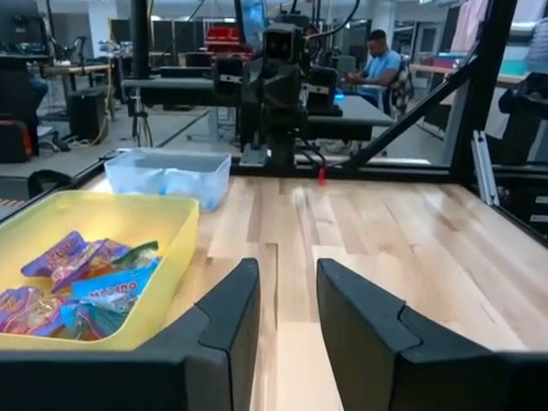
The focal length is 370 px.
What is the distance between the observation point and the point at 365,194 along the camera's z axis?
674mm

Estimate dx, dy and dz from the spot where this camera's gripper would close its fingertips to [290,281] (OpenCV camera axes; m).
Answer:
(0.013, 0.064, 0.301)

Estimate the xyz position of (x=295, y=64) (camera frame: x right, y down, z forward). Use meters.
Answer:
(0.031, -0.209, 0.553)

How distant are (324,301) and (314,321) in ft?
0.888

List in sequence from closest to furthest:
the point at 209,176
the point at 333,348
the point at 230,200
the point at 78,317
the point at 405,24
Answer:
the point at 333,348 → the point at 78,317 → the point at 209,176 → the point at 230,200 → the point at 405,24

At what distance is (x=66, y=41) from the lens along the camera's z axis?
4.548m

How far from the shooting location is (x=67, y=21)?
4477 millimetres

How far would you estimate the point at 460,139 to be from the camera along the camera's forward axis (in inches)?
28.54

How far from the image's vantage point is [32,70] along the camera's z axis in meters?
3.993

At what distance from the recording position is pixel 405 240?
20.32 inches

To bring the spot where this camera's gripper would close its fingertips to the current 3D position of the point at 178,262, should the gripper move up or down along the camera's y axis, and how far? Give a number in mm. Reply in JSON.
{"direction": "down", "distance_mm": 38}

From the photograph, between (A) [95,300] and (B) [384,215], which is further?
(B) [384,215]

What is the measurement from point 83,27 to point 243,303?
5573 millimetres

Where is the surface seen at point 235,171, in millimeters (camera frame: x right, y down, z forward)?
(-78, -68, 746)

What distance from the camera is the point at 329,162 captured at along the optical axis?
0.767m

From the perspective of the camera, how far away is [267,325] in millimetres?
341

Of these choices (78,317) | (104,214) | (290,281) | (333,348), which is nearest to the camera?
(333,348)

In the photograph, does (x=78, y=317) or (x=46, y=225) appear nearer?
(x=78, y=317)

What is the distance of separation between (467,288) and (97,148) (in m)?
4.348

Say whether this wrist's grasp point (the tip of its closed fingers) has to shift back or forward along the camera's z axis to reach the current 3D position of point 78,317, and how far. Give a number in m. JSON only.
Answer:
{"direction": "forward", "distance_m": 0.188}

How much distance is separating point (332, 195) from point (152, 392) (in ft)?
2.090

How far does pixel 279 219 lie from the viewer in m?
0.558

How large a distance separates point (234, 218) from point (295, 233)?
0.098 meters

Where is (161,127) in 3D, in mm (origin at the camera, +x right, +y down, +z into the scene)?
(-1454, -1008, 4711)

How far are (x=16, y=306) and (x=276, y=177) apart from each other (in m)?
0.507

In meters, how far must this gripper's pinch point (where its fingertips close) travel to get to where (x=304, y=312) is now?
0.268

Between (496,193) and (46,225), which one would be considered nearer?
(46,225)
